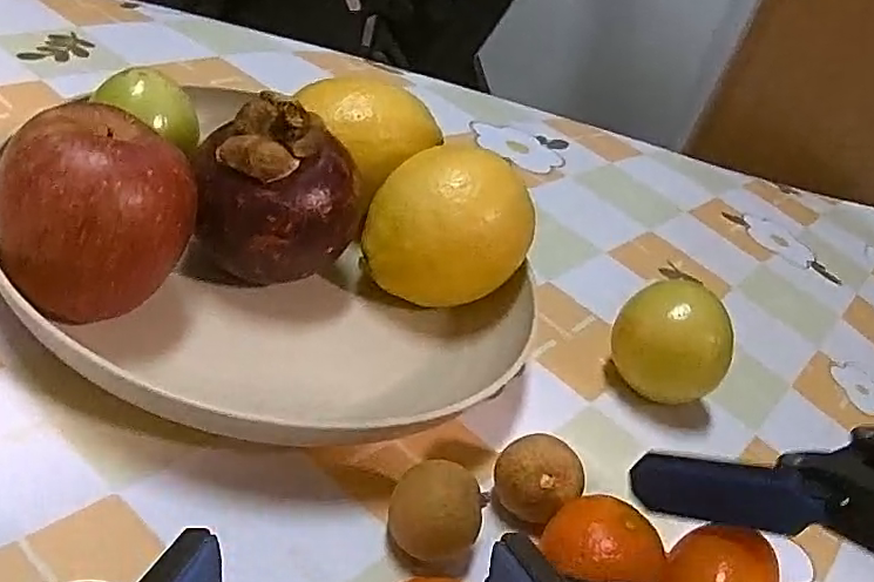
The lemon seen at column 449, row 224 width (mm)? -> 55mm.
Not the pixel distance, the real one: how far is the apple seen at column 90, row 197 from the lemon seen at column 449, row 224 (mm)? -> 118mm.
How far away does the plate seen at column 306, row 361 sit from the point where this was shot (mm)? -> 272mm.
